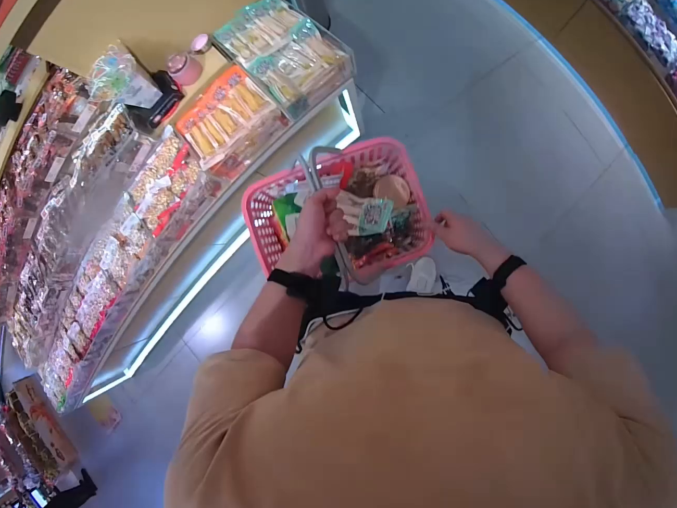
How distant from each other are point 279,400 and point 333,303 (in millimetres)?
303

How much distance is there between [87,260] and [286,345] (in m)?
0.947

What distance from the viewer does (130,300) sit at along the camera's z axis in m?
0.976

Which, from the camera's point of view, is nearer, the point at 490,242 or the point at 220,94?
the point at 490,242

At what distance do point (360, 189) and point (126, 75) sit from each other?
69.3 cm

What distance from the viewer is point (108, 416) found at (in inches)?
63.53

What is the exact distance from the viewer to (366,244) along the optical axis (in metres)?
0.719

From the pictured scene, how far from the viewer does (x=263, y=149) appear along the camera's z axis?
3.048ft

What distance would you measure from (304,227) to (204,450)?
36.3cm

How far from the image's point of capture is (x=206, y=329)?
66.00 inches

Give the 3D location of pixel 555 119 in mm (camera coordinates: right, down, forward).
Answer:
(1189, -766, 1368)

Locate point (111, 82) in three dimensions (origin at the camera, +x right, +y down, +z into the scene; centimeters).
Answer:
(-58.2, -42.6, 56.7)

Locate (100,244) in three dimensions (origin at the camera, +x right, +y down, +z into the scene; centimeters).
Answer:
(-82.5, -3.8, 87.7)

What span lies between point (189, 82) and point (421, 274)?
119.7 cm

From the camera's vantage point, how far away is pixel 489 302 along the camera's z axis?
1.611ft

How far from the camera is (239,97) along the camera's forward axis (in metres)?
0.827

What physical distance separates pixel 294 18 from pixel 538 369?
1.093 m

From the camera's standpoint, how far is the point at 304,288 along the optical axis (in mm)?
510

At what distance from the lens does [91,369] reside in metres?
1.020
